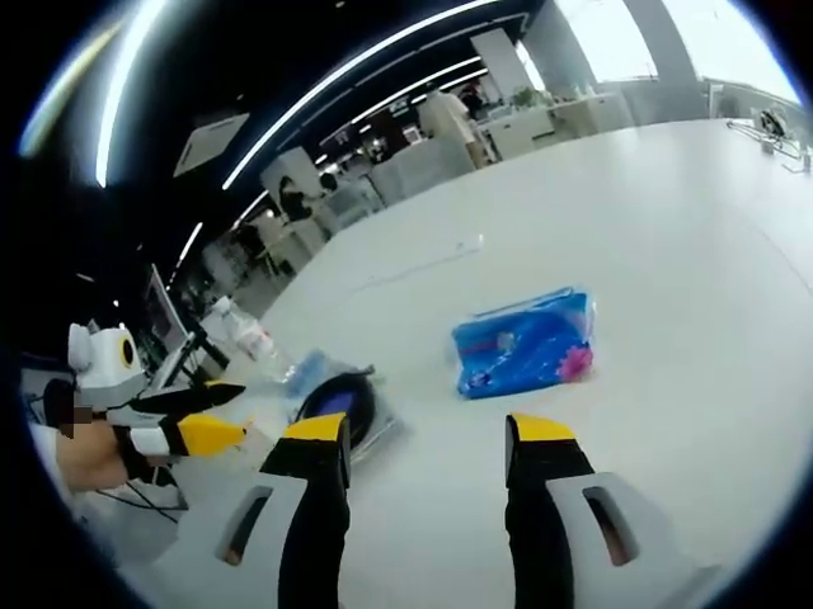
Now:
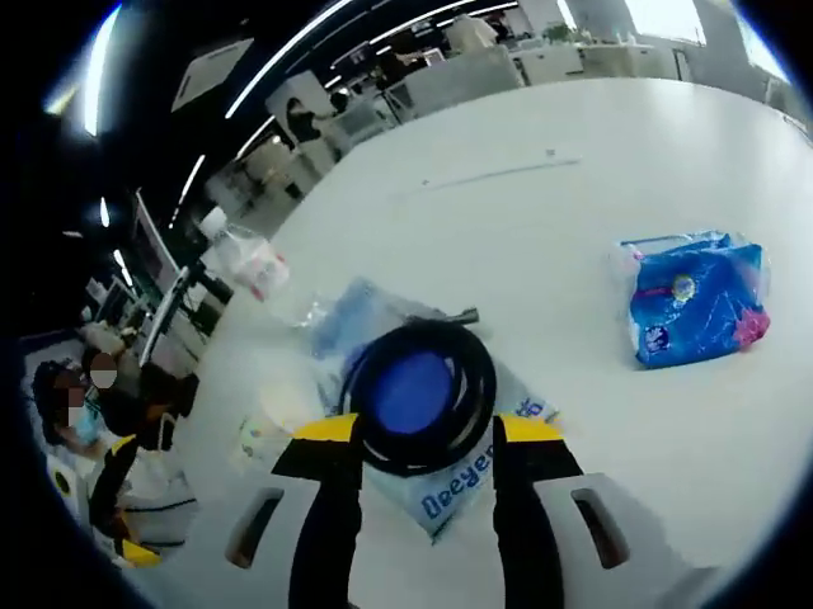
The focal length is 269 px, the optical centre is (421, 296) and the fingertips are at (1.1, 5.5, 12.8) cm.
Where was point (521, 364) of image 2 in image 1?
[395, 399]
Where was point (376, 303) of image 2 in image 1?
[324, 365]
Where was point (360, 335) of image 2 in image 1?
[313, 385]
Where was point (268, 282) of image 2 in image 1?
[258, 349]
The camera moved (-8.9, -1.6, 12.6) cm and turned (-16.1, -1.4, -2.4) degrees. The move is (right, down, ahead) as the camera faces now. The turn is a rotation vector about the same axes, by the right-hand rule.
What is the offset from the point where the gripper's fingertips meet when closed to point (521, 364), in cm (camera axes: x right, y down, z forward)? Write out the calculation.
Match in image 1: (395, 399)
Lens distortion: too large to triangulate
Depth by eye ≈ 16.5 cm
Right of the camera ≈ 6.6 cm
Down from the camera ≈ 4.5 cm
Offset = (right, down, depth) - fingertips = (6.6, 4.5, 16.5) - (1.1, 5.5, 12.8) = (5.5, -1.0, 3.7) cm
Between the fingers? no
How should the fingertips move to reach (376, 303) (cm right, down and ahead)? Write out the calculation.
Match in image 1: (324, 365)
Lens distortion: too large to triangulate
Depth by eye ≈ 24.6 cm
Right of the camera = (x - centre x) * depth / focal length = (376 - 421) * 24.6 / 269 = -4.1 cm
Down from the camera = (y - centre y) * depth / focal length = (303 - 296) * 24.6 / 269 = 0.6 cm
Offset = (right, down, depth) - fingertips = (-4.1, 0.6, 24.6) - (1.1, 5.5, 12.8) = (-5.2, -4.9, 11.8) cm
Between the fingers? no
